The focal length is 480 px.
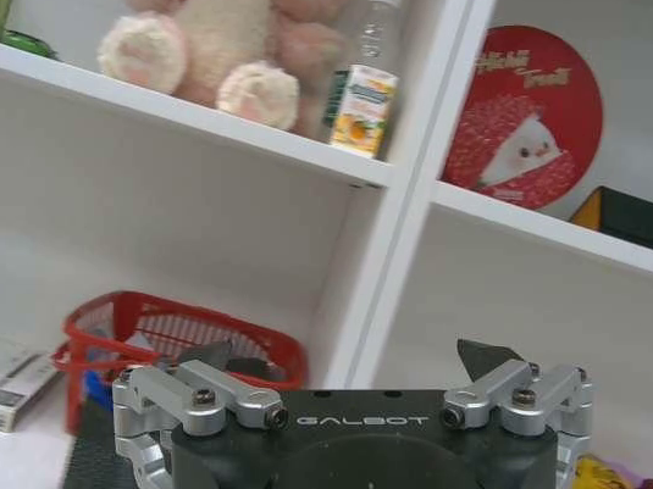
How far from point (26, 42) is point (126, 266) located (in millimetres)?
286

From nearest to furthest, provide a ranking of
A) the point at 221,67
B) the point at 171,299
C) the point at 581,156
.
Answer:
1. the point at 221,67
2. the point at 581,156
3. the point at 171,299

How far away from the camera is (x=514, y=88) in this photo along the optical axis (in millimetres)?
546

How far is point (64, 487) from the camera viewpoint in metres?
0.367

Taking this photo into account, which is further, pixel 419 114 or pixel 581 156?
pixel 581 156

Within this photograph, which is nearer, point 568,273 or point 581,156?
point 581,156

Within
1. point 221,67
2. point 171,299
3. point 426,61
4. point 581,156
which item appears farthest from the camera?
point 171,299

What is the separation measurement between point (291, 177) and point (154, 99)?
26.4cm

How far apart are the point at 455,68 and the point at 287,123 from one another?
0.150 meters

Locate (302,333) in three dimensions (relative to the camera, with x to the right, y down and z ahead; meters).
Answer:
(-0.033, 0.120, 0.644)

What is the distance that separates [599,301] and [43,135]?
77.0 cm

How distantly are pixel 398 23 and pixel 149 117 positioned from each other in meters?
0.263

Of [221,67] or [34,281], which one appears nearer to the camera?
[221,67]

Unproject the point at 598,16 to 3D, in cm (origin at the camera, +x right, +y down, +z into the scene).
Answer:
(35.5, -29.8, 61.7)

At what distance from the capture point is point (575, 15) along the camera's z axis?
615mm

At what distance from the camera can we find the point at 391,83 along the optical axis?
16.38 inches

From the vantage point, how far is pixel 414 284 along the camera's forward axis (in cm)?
64.6

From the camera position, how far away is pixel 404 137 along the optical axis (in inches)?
15.29

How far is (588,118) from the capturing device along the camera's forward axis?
21.87 inches

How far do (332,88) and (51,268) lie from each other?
0.428 meters

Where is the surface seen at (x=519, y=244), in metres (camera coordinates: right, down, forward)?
(0.261, 0.000, 0.646)

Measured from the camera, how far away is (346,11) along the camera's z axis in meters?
0.586

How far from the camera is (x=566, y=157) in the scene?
558 millimetres
